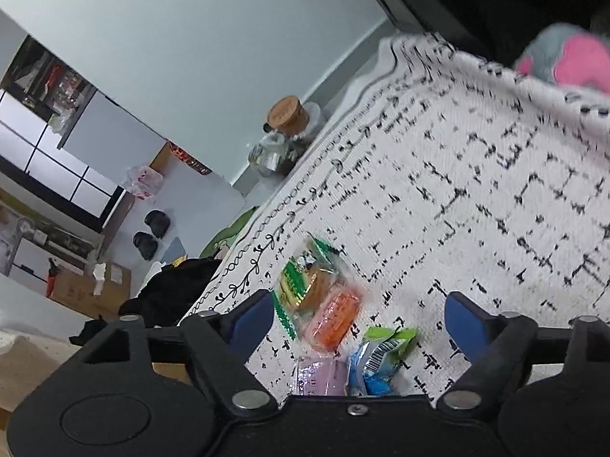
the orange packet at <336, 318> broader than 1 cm Yes
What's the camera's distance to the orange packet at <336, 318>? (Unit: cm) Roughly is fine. ~27 cm
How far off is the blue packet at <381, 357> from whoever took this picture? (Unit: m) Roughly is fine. ~0.22 m
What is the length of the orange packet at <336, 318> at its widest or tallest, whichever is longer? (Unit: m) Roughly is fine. ~0.06 m
